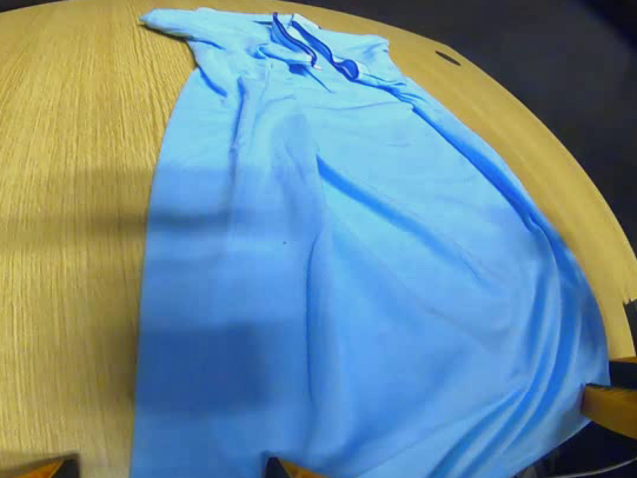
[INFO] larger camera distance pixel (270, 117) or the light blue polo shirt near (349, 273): pixel (270, 117)
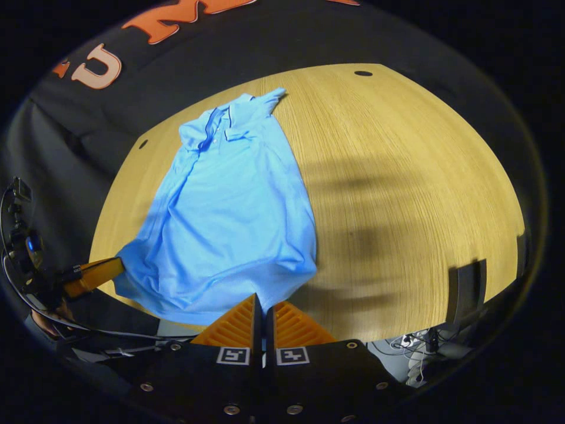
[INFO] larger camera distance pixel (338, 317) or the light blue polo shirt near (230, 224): the light blue polo shirt near (230, 224)
